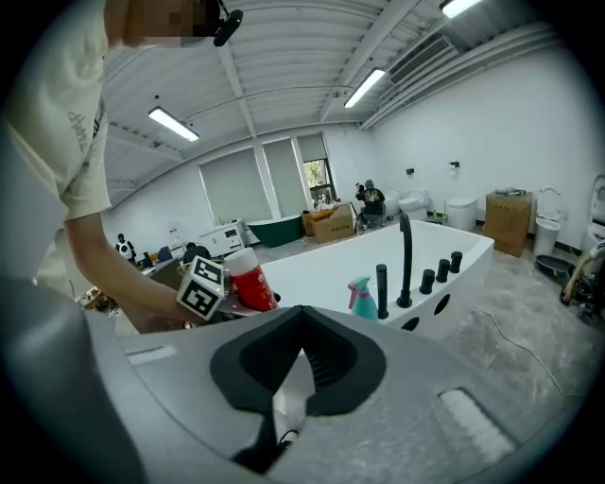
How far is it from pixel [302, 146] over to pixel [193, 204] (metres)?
3.1 meters

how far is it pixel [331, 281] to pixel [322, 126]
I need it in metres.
3.9 meters

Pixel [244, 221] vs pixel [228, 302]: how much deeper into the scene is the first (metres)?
3.2 meters

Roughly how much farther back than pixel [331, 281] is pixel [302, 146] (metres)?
2.4 meters

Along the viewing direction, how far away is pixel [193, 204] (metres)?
3.0 meters

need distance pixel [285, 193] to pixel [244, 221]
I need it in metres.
1.3 meters

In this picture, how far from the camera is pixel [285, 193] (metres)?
3.5 meters

